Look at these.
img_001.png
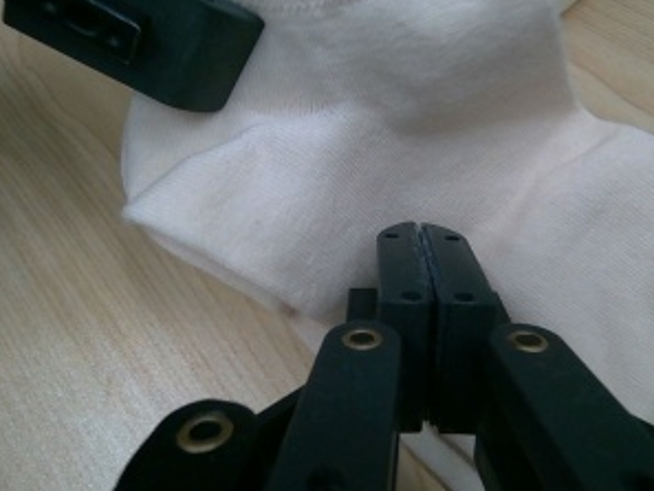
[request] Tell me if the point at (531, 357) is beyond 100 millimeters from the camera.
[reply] no
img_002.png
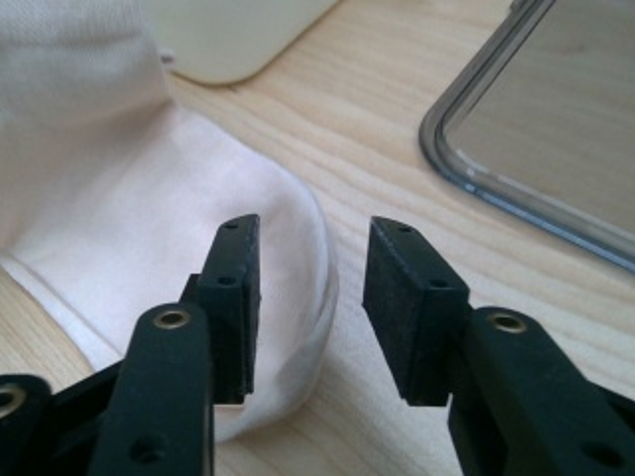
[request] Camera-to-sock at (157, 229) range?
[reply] 136 millimeters
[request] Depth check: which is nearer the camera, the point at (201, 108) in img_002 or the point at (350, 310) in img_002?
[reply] the point at (350, 310) in img_002
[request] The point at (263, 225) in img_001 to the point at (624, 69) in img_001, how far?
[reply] 124 millimeters
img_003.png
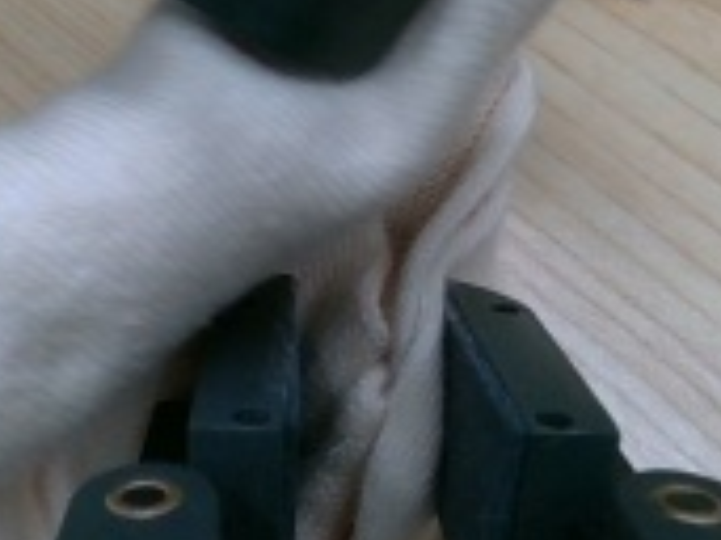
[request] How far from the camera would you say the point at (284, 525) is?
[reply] 72 millimeters
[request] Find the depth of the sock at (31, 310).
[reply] 66 millimeters
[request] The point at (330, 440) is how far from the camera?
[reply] 93 millimeters
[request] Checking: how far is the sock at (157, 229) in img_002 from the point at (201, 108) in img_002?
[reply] 76 millimeters
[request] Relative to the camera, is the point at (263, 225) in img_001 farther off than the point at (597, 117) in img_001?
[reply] no
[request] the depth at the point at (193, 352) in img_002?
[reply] 60 millimeters
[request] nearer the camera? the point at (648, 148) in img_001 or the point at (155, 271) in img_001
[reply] the point at (648, 148) in img_001
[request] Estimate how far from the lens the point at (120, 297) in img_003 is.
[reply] 69 millimeters
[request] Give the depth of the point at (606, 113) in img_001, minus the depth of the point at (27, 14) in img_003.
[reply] -32 millimeters
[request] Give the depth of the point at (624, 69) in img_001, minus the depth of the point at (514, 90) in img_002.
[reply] -57 millimeters
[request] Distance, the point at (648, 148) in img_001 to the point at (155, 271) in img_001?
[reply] 121 millimeters
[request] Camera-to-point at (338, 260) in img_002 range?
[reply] 142 millimeters
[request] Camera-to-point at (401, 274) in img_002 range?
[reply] 81 millimeters
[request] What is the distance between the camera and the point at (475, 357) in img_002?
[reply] 67 millimeters
